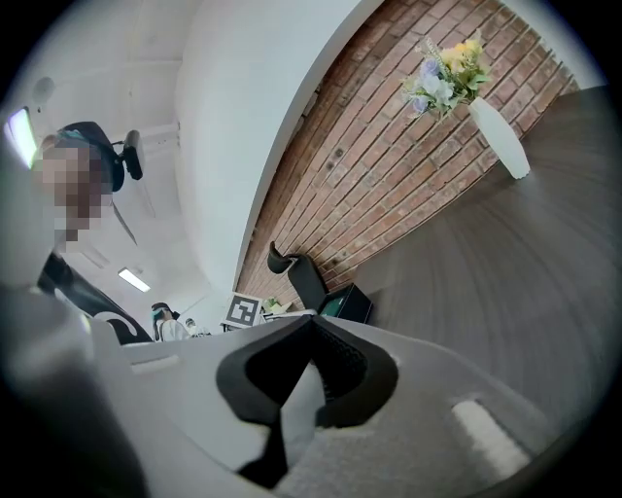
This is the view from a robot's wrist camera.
Report the depth value at the point at (404, 149).
A: 25 cm
B: 16 cm
C: 40 cm
D: 10 cm
Answer:
C
Could you work out the distance between the point at (307, 306) and the point at (250, 168)?
A: 92 cm
B: 409 cm
C: 151 cm
D: 248 cm
Answer:
A
Report the point-to-point distance between the point at (280, 175) and the point at (376, 168).
A: 79 cm
B: 48 cm
Answer:
B
Depth ordering question: the point at (362, 169) in front of the point at (280, 175) relative to the camera?
A: No
B: Yes
Answer:
B
How much distance separates the camera from the point at (376, 168)?
A: 68 cm
B: 48 cm
Answer:
B
quick q: the point at (250, 168) under 130 cm from the cam?
A: Yes
B: No
Answer:
A
Tell me the distance from the viewpoint to the point at (191, 288).
A: 327 cm
B: 1350 cm
C: 664 cm
D: 161 cm
Answer:
A
what is distance of the point at (307, 306) to the camera
A: 26 cm
B: 14 cm
C: 51 cm
D: 99 cm
Answer:
D
